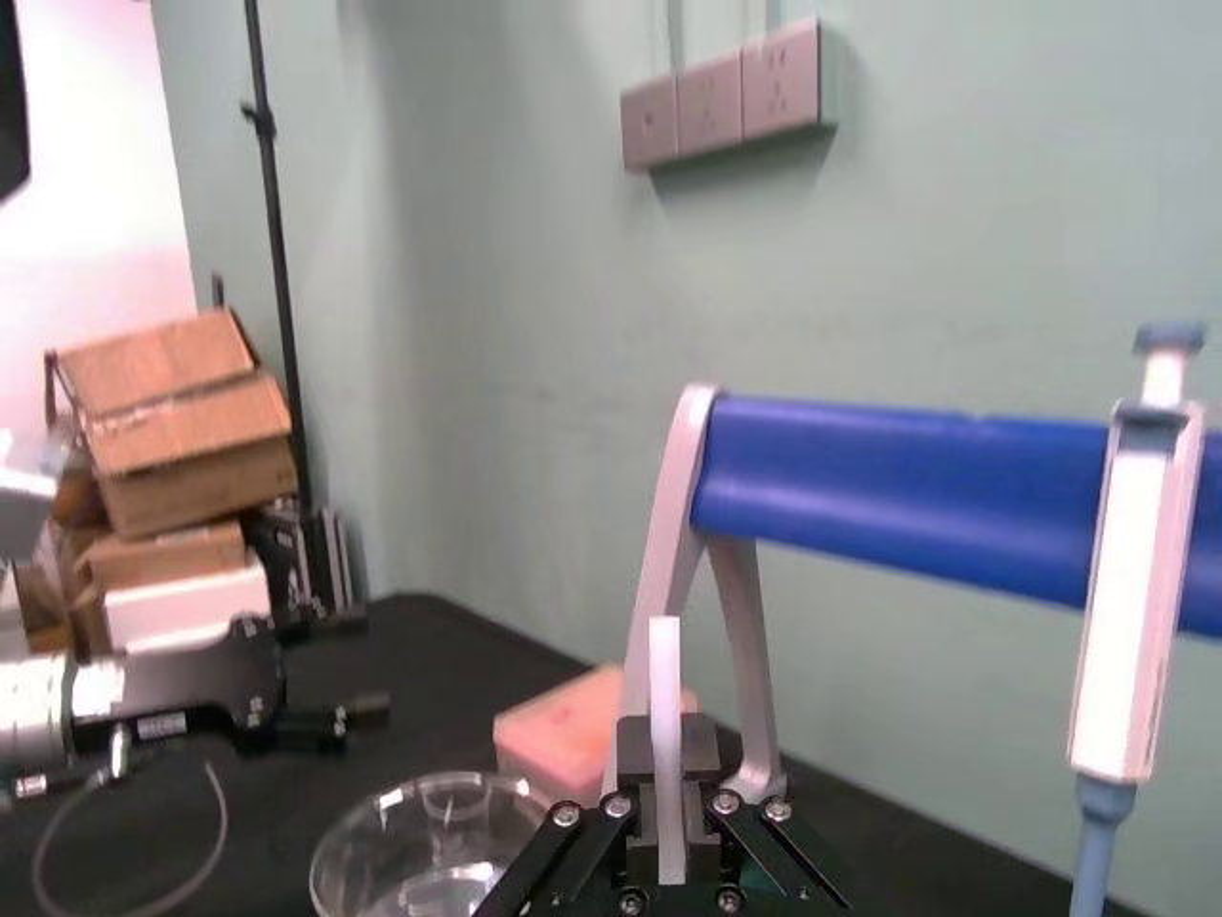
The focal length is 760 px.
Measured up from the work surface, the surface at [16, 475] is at 25.5 centimeters.
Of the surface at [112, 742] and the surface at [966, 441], the surface at [966, 441] is higher.
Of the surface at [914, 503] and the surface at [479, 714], the surface at [479, 714] is lower.
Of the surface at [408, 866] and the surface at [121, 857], the surface at [408, 866] is higher.
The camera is 31.1 centimeters above the work surface.
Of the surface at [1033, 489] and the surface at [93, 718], the surface at [1033, 489] is higher.
